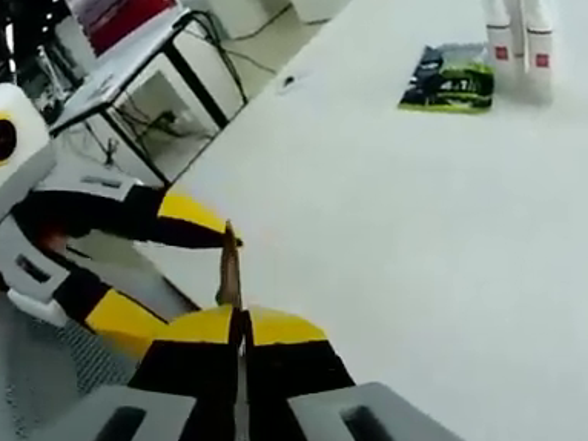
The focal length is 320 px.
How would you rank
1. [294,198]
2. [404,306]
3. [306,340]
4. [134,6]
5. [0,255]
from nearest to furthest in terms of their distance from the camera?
[306,340]
[0,255]
[404,306]
[294,198]
[134,6]

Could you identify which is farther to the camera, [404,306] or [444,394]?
[404,306]

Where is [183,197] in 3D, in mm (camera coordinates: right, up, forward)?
(-59, 12, 166)

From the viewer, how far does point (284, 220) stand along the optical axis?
333mm

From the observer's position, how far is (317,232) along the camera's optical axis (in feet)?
1.007

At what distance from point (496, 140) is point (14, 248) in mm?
390

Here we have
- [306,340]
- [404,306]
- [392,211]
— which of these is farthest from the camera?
[392,211]

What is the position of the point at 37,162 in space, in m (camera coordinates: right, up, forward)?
(-0.142, 0.028, 0.138)

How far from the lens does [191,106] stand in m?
1.864

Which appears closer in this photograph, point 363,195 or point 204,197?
point 363,195

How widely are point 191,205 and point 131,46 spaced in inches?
20.33

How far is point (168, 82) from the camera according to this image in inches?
67.55

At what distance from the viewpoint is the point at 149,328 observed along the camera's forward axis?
0.403 feet

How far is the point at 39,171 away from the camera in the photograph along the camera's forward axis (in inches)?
5.56

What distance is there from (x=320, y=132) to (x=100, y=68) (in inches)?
19.32

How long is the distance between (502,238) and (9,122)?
0.336m

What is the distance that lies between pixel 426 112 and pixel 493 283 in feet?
0.711

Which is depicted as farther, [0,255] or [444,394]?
[444,394]

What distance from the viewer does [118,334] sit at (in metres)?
0.119

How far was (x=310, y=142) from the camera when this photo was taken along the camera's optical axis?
1.307 feet

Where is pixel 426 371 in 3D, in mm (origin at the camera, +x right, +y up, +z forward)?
(92, -104, 192)

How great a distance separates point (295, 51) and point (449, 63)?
237.8 cm

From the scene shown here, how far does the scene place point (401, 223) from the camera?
0.274 meters
